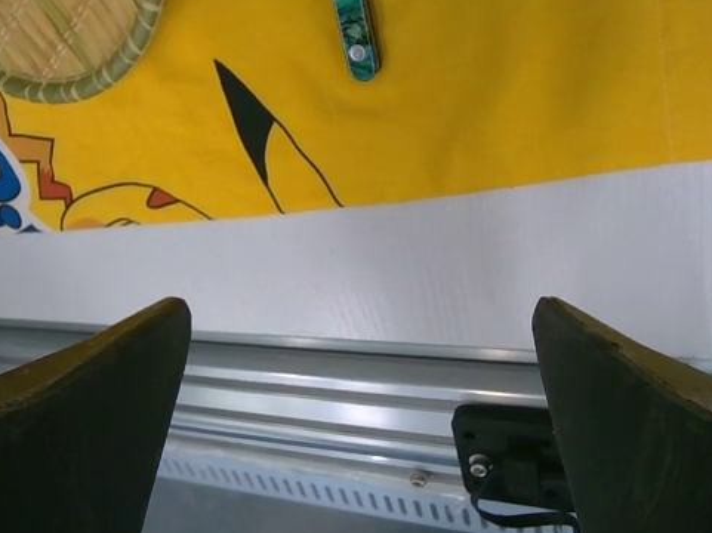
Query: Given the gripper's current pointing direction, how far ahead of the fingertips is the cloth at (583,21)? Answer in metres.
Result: 0.100 m
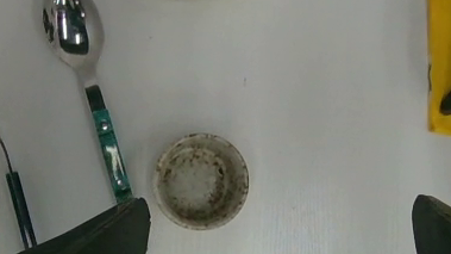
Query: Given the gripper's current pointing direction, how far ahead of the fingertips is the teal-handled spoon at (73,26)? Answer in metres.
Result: 0.198 m
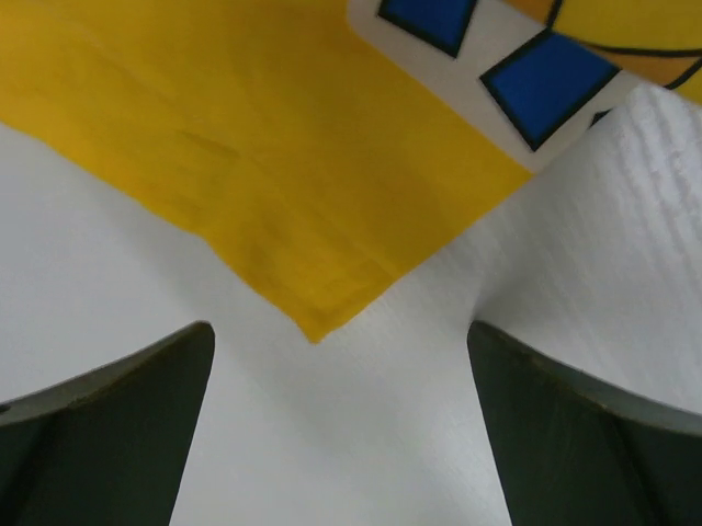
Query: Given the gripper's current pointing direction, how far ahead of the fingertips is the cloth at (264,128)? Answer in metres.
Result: 0.031 m
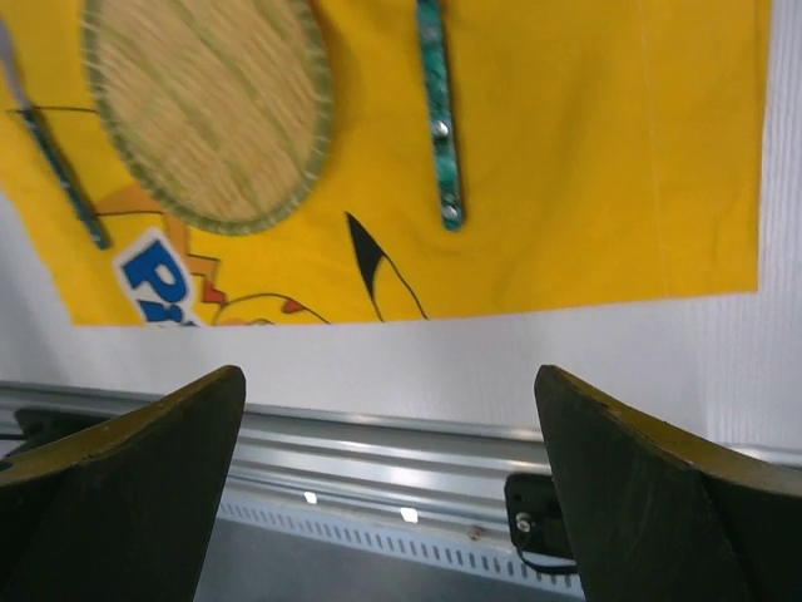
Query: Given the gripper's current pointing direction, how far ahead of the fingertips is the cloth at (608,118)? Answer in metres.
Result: 0.138 m
